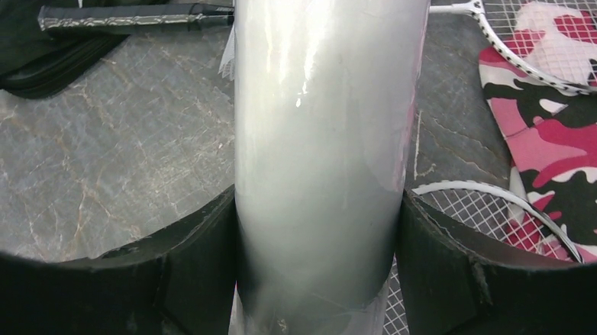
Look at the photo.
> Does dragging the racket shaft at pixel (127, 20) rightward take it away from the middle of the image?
No
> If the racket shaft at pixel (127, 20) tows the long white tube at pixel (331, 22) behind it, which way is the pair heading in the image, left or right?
Left
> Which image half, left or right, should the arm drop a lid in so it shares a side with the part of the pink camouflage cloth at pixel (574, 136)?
Right
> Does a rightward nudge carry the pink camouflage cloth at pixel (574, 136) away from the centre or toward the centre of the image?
Away from the centre
